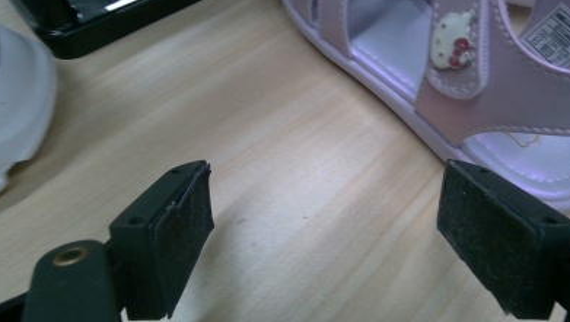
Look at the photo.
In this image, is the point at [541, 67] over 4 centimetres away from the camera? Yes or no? yes
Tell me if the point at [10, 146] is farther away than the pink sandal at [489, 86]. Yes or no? yes
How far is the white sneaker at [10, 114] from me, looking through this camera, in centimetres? 10.8 centimetres
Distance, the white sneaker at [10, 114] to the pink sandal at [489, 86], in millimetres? 151 millimetres
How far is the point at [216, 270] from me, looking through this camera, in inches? 4.2 inches
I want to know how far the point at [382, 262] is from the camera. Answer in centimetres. 10.8 centimetres
